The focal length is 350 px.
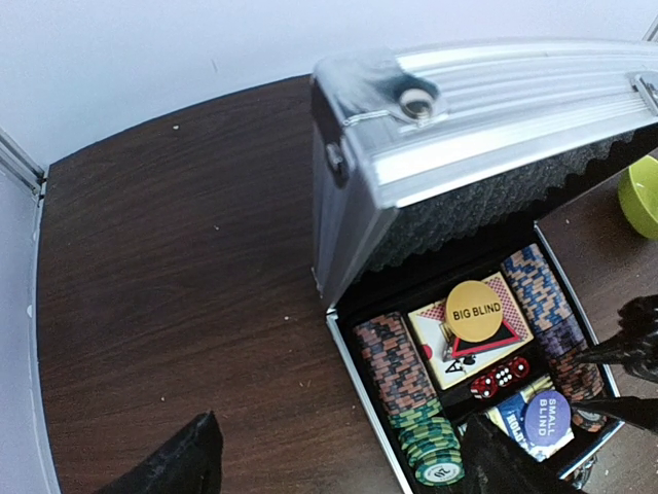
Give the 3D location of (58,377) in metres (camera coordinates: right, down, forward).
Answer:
(-0.278, 0.119, 0.253)

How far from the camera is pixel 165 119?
373 millimetres

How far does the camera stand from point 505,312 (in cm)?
25.9

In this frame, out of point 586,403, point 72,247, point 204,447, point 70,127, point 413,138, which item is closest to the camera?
point 413,138

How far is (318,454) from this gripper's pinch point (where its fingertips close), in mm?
179

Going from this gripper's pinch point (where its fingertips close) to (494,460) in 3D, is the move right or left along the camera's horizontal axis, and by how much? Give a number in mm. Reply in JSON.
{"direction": "right", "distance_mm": 37}

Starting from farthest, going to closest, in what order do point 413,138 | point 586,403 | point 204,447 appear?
point 586,403 > point 204,447 > point 413,138

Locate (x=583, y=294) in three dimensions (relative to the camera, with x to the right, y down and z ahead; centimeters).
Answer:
(24.9, 3.8, 29.0)

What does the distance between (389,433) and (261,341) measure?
12.5 centimetres

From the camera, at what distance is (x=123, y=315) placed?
0.28 m

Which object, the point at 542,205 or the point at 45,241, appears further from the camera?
the point at 45,241

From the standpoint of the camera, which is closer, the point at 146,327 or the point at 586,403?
the point at 586,403

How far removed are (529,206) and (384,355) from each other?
0.559ft

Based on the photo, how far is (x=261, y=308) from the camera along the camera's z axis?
28.5 centimetres

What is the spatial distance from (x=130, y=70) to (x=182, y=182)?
15.9cm

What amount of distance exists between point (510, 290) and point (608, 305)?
13.8 centimetres

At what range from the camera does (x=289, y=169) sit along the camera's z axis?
339 millimetres

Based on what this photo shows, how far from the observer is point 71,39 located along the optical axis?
9.52 inches

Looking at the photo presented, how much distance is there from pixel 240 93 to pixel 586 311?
46.3cm

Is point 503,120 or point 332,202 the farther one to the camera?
point 332,202

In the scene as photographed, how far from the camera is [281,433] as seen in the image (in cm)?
24.7

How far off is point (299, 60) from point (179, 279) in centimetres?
29.9

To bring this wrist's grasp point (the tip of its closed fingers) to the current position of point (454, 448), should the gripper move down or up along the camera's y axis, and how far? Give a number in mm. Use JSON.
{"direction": "down", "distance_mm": 83}

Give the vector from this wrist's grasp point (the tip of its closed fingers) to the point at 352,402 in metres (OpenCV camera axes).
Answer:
(0.010, 0.061, 0.164)

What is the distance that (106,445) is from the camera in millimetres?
233

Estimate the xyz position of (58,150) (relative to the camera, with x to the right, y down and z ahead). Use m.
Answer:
(-0.385, -0.147, 0.354)

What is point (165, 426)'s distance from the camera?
24.4cm
